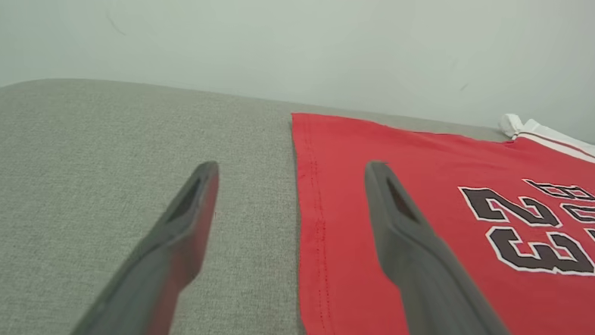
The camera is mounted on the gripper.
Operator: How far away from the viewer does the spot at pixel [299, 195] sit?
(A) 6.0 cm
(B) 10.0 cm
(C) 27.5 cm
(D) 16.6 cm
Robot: (C) 27.5 cm
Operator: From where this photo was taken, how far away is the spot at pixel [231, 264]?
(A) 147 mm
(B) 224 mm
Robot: (B) 224 mm
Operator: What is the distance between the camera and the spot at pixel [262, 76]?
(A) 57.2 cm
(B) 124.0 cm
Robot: (A) 57.2 cm
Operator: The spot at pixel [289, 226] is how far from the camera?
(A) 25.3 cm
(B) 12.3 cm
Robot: (A) 25.3 cm
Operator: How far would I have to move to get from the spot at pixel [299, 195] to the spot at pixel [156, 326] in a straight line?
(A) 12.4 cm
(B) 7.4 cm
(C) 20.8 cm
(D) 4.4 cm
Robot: (C) 20.8 cm
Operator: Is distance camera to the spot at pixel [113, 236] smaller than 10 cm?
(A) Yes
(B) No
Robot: (B) No
